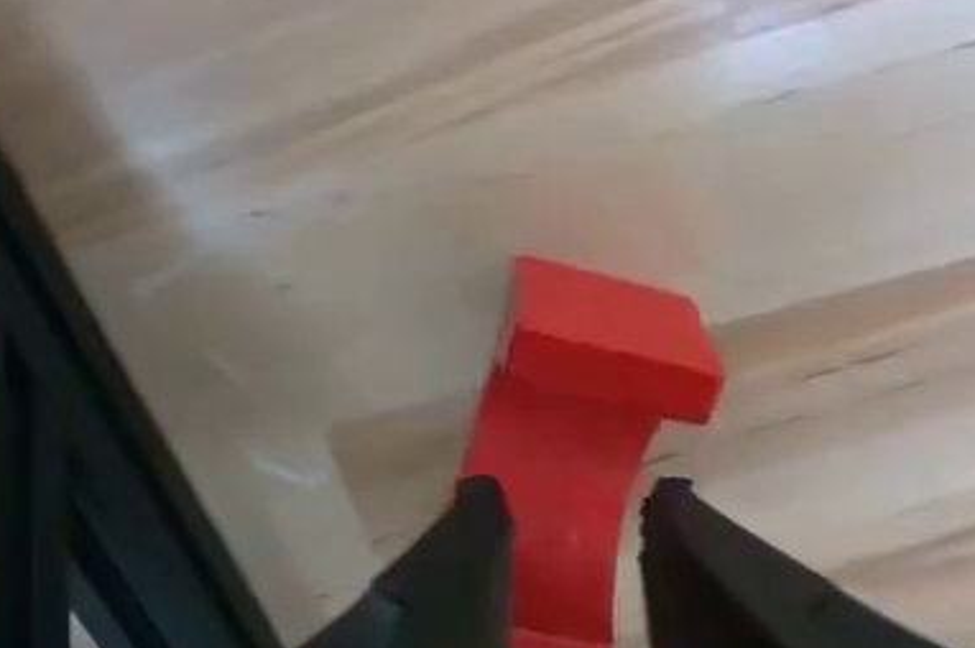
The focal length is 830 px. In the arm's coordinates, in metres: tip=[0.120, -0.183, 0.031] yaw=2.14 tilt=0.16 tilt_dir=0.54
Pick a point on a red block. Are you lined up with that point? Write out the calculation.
Red block: pixel (606, 363)
Where the gripper would land: (576, 492)
Error right in the image ≈ 0.003 m
Error up in the image ≈ 0.019 m
Image right, in the arm's axes = (cos(yaw), sin(yaw)) = (cos(2.14), sin(2.14)) = (-0.539, 0.842)
Image up, in the arm's axes = (-sin(yaw), cos(yaw)) = (-0.842, -0.539)
Move = error right * image right + error up * image up = 0.003 * (-0.539, 0.842) + 0.019 * (-0.842, -0.539) = (-0.018, -0.008) m
Goal = tip + move = (0.120, -0.183) + (-0.018, -0.008) = (0.102, -0.191) m
Length of the move = sqrt((-0.018)^2 + (-0.008)^2) = 0.01970 m
Lined up (within 0.02 m)? 0.01970 < 0.02, so yes
